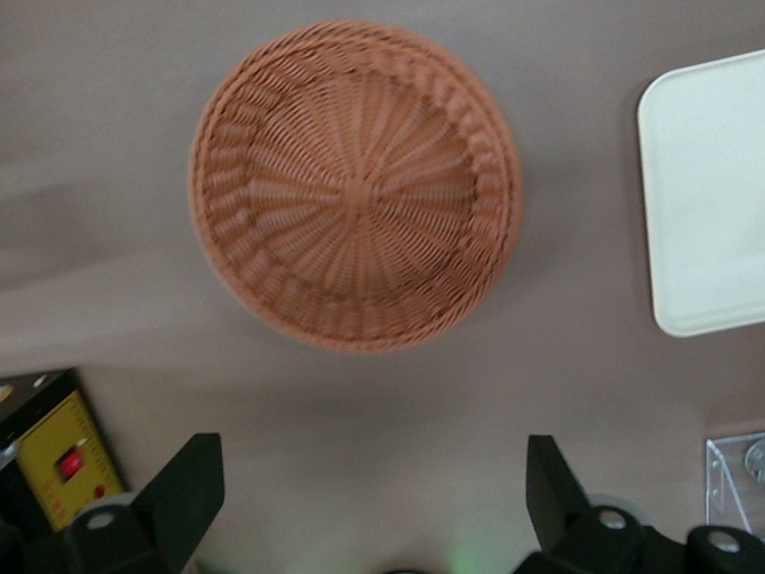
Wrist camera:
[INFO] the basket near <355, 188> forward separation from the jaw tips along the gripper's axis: 34.6 centimetres
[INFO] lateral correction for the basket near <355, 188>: left
